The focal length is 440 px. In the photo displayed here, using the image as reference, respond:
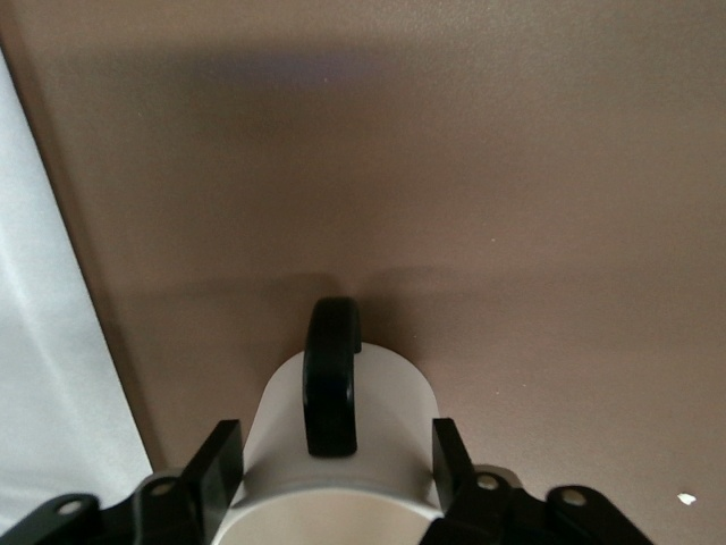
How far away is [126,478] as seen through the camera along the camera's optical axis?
252 mm

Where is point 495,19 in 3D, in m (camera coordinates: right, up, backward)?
(0.045, 0.089, -0.152)

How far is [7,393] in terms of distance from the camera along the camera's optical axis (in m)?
0.228

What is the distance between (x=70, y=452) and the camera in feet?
0.802

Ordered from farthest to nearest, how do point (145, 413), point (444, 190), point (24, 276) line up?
1. point (145, 413)
2. point (24, 276)
3. point (444, 190)

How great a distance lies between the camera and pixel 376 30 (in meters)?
0.155

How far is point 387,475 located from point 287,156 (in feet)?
0.400

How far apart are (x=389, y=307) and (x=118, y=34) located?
0.150 meters

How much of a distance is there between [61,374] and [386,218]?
18.4 centimetres

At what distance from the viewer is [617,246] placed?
0.611 feet

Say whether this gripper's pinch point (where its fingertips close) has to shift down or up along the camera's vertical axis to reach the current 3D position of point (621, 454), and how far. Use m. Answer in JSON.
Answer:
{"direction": "down", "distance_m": 0.038}

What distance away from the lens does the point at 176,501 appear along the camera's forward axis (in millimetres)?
105

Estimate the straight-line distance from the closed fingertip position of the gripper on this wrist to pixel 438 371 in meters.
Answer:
0.071

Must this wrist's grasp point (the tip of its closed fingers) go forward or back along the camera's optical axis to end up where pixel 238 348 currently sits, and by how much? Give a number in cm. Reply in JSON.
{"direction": "forward", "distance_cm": 4.9}

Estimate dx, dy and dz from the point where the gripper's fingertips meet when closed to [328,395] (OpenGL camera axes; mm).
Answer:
(0, 23, 32)

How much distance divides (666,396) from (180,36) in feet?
0.887

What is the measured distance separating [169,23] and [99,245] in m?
0.098

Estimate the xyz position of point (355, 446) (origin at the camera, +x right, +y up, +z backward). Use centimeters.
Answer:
(-0.3, -5.5, -13.9)

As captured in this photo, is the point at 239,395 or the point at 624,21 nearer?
the point at 624,21

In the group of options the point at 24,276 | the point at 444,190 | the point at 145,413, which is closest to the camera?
the point at 444,190

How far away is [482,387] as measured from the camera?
22.0cm

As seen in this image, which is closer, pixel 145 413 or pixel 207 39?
pixel 207 39

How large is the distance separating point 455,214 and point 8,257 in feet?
0.651

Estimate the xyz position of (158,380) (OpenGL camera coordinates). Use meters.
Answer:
(-0.106, -0.054, -0.223)

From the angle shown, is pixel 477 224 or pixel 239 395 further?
pixel 239 395

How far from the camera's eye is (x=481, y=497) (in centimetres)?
10.5

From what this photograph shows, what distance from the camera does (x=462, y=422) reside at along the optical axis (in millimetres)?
230
